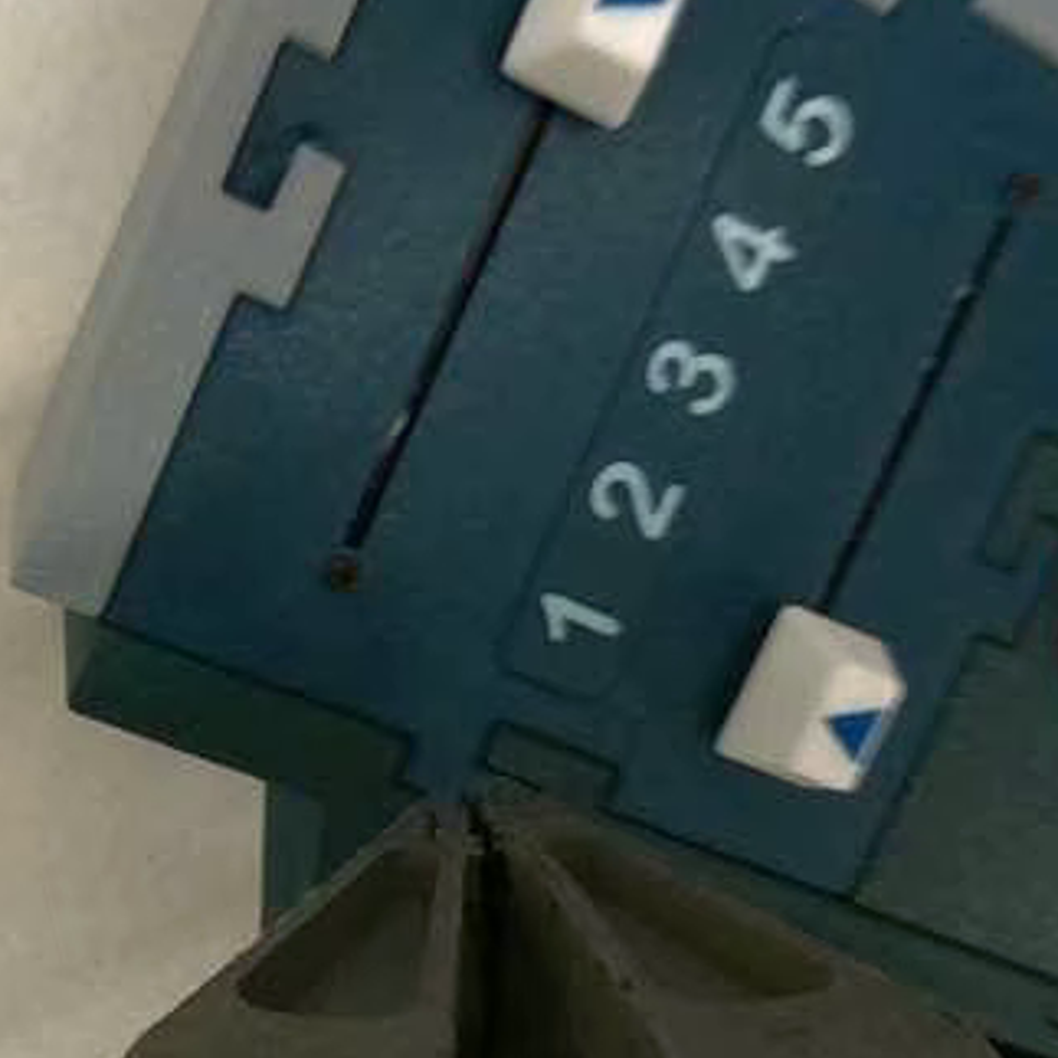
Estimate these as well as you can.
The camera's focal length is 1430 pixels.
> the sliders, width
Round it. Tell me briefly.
Roughly 2 centimetres.
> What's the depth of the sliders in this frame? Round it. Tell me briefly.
17 centimetres.
